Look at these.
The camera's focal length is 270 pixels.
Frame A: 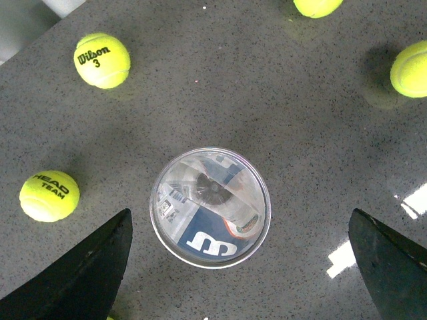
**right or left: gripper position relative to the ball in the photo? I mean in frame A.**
Right.

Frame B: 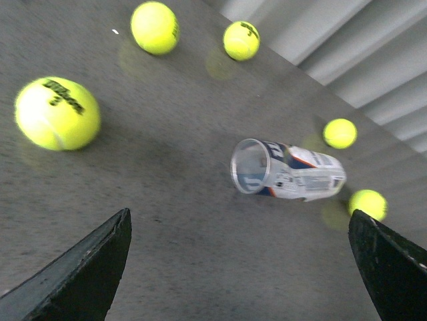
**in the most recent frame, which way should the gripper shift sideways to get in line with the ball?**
Left.

